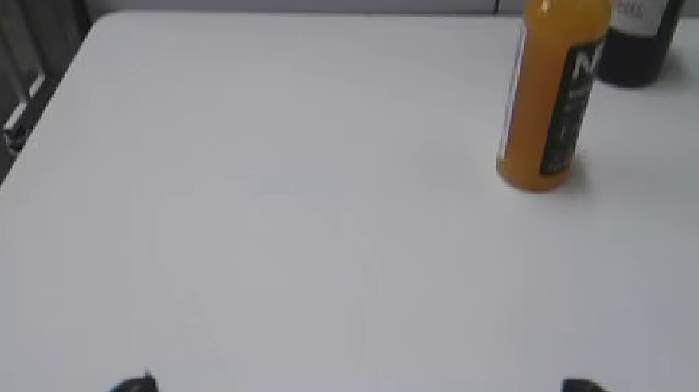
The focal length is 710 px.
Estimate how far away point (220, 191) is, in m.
0.49
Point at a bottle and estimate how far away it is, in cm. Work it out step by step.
Pixel: (566, 13)
Edge pixels: (518, 43), (598, 58)
Apparent size = sqrt((598 - 518)**2 + (58 - 43)**2) = 81 px
Real size ~ 4.6 cm
Distance from the camera = focal length * real size / apparent size = 710 * 4.6 / 81 = 40.3 cm
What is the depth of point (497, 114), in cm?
53.3
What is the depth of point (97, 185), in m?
0.50
